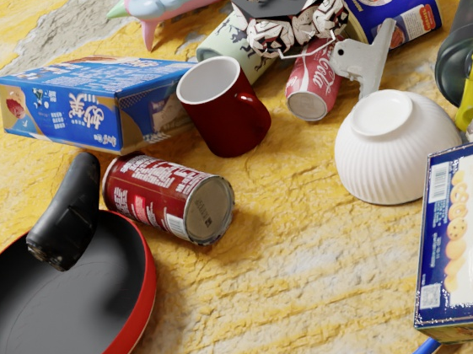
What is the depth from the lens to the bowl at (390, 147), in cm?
71.0
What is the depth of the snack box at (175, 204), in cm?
76.7
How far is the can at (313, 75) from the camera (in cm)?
82.4
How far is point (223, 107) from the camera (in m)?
0.776
